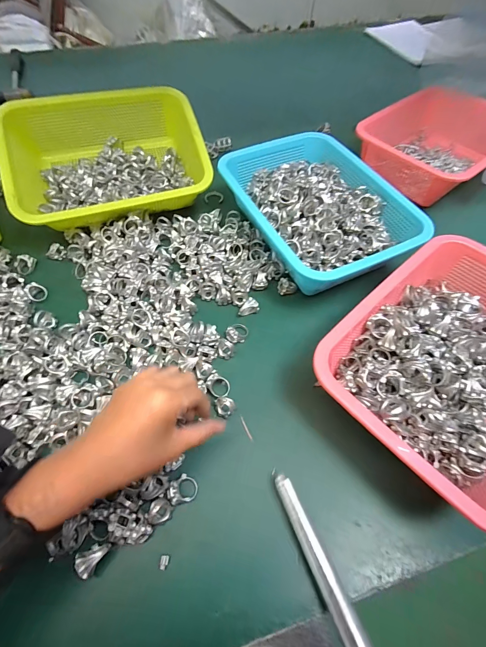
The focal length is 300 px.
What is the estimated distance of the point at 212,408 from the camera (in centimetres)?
30.9

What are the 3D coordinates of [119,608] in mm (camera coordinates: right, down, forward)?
(-95, 219, 229)

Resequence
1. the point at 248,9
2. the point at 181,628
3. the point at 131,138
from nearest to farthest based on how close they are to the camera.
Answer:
the point at 181,628
the point at 131,138
the point at 248,9

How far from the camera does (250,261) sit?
1.333 ft

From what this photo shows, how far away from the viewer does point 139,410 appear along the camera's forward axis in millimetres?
200

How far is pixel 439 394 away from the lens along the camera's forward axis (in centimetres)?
27.3

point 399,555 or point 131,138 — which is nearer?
point 399,555

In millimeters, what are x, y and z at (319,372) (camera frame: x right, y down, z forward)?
(67, 43, 260)

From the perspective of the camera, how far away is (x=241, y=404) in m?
0.315

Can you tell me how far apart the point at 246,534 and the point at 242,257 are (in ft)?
1.030

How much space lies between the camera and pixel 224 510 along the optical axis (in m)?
0.266

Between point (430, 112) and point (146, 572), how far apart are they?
87.7 centimetres

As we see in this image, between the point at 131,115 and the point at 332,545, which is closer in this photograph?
the point at 332,545

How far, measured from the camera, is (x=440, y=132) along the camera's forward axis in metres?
0.627

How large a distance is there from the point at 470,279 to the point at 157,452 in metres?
0.404

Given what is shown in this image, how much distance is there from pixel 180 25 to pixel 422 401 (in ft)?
5.767

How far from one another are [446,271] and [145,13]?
1.907 metres

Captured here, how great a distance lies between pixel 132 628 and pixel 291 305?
1.093 ft

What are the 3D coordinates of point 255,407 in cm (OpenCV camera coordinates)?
(1.3, 8.9, 31.2)

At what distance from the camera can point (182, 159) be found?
1.621ft

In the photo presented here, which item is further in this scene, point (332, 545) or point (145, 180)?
point (145, 180)

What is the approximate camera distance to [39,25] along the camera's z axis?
1.190 m

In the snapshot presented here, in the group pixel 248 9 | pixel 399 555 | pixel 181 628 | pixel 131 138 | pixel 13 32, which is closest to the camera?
pixel 181 628
